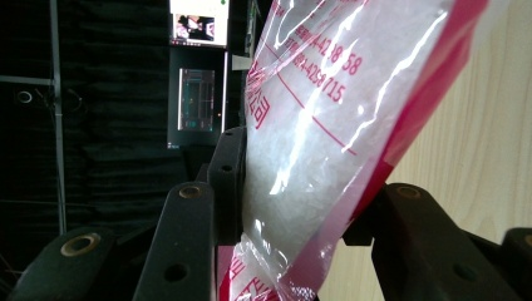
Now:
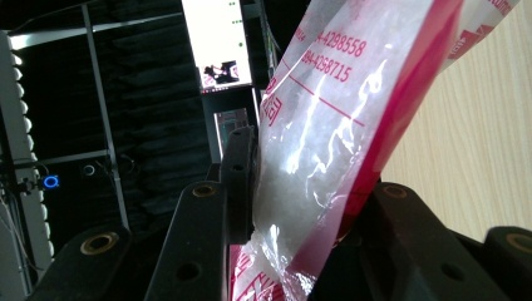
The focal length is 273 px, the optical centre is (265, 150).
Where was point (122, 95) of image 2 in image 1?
[80, 23]
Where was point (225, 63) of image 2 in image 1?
[202, 17]
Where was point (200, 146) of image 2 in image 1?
[158, 99]
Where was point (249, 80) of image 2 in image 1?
[223, 43]
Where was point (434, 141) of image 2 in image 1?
hidden
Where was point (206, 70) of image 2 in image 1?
[181, 20]
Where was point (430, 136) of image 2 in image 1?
hidden
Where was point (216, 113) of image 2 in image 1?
[182, 69]
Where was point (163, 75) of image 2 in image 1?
[133, 14]
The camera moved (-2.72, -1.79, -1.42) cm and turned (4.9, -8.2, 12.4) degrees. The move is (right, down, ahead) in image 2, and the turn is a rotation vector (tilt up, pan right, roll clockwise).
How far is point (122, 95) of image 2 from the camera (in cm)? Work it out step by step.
Same point in image 1: (80, 23)
Lens distortion: small
Without the rotation = (80, 23) rotated by (-4.9, 8.2, -12.4) degrees = (119, 93)
Shift in x = 119 − 122 = -3 px, too small to triangulate
Estimated depth ≈ 245.5 cm
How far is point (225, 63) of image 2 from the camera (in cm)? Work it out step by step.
Same point in image 1: (202, 17)
Lens distortion: small
Without the rotation = (202, 17) rotated by (-4.9, 8.2, -12.4) degrees = (220, 59)
Shift in x = 220 − 225 = -5 px, too small to triangulate
Estimated depth ≈ 172.3 cm
